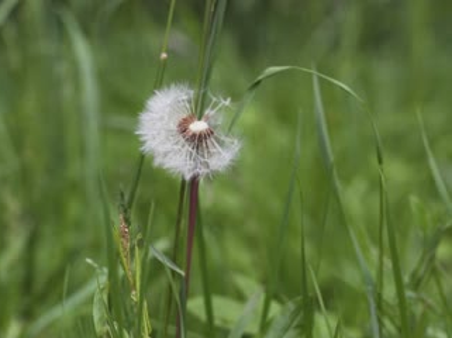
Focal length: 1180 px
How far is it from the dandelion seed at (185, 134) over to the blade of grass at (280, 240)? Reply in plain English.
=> Just about 9.1 centimeters.
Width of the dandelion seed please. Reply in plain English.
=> Around 4.1 centimeters across.
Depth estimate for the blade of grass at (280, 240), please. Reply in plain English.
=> I'd estimate 53.6 centimeters.
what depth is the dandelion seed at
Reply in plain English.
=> About 47.3 centimeters.
